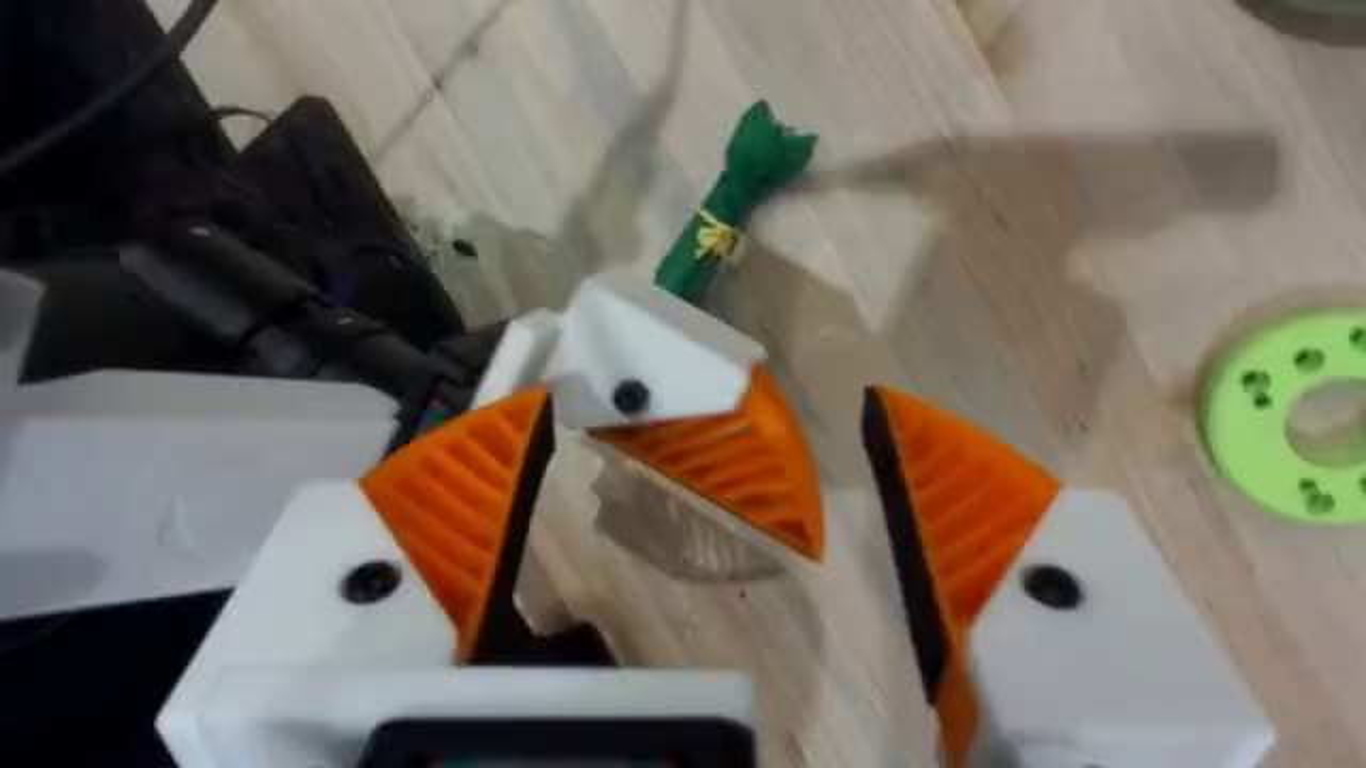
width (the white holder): 40mm
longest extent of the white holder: 62mm
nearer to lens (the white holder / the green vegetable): the white holder
